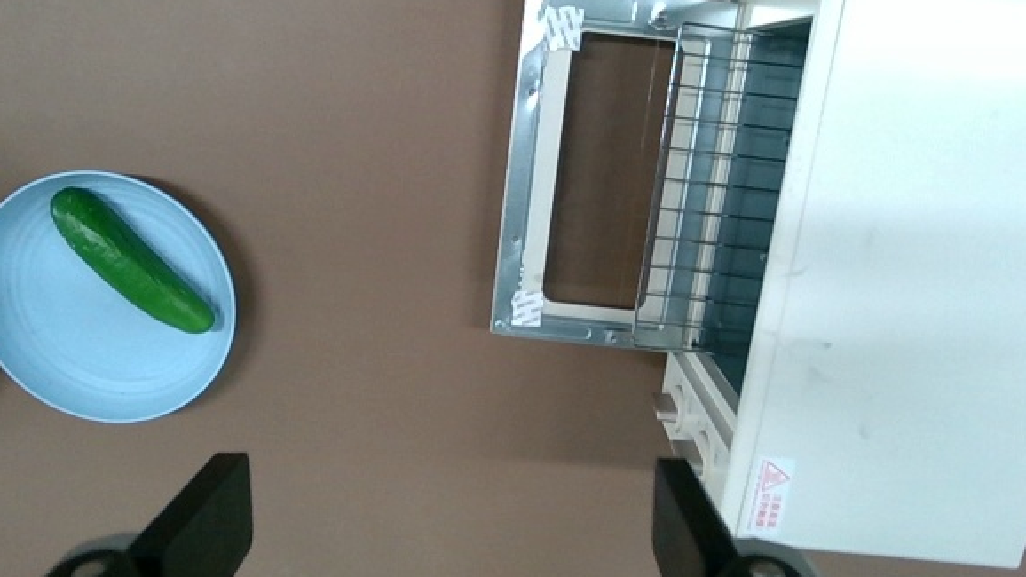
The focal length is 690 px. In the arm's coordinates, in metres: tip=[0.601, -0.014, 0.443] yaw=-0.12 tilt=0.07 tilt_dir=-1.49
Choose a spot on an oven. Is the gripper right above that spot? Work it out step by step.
Oven: pixel (907, 258)
Going straight down, the gripper lands at: (492, 185)
Offset right in the picture ~ 0.243 m
Offset up in the picture ~ -0.020 m
Picture right, in the arm's axes = (cos(yaw), sin(yaw)) = (cos(-0.12), sin(-0.12)) = (0.993, -0.120)
Picture up, in the arm's axes = (-sin(yaw), cos(yaw)) = (0.120, 0.993)
Move = offset right * picture right + offset up * picture up = 0.243 * (0.993, -0.120) + (-0.020) * (0.120, 0.993) = (0.239, -0.049) m
Goal = tip + move = (0.601, -0.014) + (0.239, -0.049) = (0.840, -0.063) m
Distance to move = sqrt(0.239**2 + (-0.049)**2) = 0.244 m
Lined up (within 0.02 m)? 0.244 >= 0.02, so no
